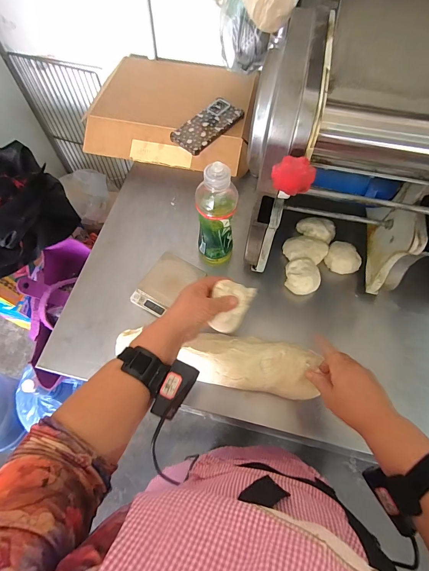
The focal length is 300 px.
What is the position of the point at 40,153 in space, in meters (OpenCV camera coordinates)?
(-0.632, -0.482, 1.103)

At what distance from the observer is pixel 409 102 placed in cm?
38.2

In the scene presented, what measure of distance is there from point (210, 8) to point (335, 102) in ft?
2.018

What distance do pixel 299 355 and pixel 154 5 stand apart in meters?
0.859

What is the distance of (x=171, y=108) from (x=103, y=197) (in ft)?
1.413

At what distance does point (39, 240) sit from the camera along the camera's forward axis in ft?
2.631

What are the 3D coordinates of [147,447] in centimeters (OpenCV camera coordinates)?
(-26.1, 62.9, 117.4)

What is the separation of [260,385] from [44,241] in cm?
68.6

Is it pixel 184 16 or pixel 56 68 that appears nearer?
pixel 184 16

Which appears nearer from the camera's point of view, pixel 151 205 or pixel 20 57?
pixel 151 205

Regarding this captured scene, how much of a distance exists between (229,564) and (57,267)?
0.777m

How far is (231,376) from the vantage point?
0.483 metres

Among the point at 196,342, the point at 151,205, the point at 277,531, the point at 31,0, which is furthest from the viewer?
the point at 31,0

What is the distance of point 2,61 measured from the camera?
90.0 cm

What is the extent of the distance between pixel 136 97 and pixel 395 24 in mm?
547

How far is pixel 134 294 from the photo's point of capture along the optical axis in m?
0.591

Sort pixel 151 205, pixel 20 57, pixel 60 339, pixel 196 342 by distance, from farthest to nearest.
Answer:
pixel 20 57
pixel 151 205
pixel 60 339
pixel 196 342

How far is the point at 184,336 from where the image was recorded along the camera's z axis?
0.418 meters

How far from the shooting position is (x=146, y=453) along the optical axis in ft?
3.831

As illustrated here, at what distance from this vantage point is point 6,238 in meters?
0.733

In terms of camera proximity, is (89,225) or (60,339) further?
(89,225)

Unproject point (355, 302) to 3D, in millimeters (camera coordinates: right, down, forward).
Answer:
(290, 35, 626)

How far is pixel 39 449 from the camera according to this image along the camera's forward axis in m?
0.296
